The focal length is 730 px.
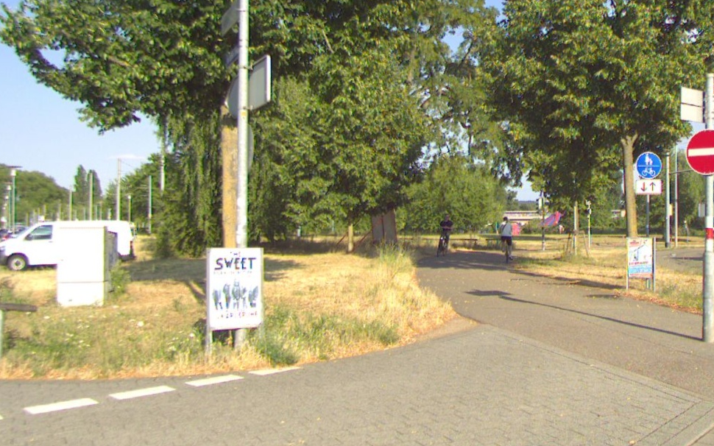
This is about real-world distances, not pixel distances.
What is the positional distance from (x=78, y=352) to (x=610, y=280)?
45.3ft

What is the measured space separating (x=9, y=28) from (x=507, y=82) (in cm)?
1148

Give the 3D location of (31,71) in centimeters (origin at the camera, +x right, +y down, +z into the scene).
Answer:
(-476, -217, 1151)

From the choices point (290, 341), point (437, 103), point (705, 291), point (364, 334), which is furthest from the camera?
point (437, 103)

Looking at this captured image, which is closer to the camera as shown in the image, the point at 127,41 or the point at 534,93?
the point at 127,41

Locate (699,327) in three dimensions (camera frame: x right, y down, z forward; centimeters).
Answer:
(502, 149, 1020)

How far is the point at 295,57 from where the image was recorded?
1328 centimetres

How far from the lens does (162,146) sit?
3368 centimetres

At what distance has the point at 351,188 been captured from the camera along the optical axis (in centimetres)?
2986

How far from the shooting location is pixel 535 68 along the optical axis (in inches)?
671

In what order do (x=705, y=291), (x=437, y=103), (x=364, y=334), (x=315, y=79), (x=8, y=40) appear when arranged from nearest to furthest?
(x=364, y=334) → (x=8, y=40) → (x=315, y=79) → (x=705, y=291) → (x=437, y=103)

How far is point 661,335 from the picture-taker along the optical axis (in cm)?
965

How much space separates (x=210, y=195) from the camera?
35.0 metres

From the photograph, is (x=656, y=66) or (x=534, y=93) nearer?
(x=656, y=66)

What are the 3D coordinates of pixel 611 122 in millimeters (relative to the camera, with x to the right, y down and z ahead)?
(5806, -2213, 16097)

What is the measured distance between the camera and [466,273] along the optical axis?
21020mm

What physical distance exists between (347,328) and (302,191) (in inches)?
786

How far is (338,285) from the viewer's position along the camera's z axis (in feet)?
53.4

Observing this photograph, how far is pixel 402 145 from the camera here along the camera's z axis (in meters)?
29.0

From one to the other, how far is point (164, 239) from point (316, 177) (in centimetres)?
1064

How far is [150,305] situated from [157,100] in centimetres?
372

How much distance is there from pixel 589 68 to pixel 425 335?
450 inches

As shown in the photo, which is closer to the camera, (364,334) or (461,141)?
(364,334)
